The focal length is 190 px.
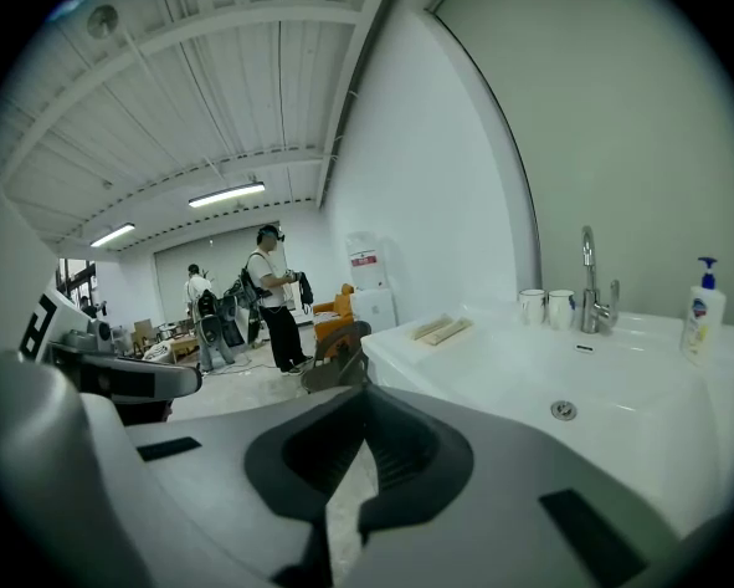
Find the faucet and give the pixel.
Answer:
(590, 285)

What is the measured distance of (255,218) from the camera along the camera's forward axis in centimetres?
345.3

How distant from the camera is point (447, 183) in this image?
0.735m

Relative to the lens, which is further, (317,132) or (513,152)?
(317,132)

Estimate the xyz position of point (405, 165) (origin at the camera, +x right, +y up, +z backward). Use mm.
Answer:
(230, 773, -993)

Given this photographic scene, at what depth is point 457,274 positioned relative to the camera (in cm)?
82.4

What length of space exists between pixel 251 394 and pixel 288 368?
1.719ft

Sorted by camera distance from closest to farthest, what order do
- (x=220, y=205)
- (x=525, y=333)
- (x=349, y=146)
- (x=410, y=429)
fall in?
(x=410, y=429) < (x=525, y=333) < (x=349, y=146) < (x=220, y=205)

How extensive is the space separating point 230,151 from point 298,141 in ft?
3.025

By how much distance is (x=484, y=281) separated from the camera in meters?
0.682

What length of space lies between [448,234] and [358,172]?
4.560 ft

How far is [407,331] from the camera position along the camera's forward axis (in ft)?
2.074

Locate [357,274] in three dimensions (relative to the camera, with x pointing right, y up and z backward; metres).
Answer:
(-0.080, 0.159, -1.499)

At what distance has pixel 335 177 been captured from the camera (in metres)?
2.520

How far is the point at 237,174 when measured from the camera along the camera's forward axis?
82.21 inches

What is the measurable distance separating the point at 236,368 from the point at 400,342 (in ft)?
9.498

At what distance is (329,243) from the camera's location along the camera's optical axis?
3780 millimetres

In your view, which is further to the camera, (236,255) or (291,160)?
(236,255)
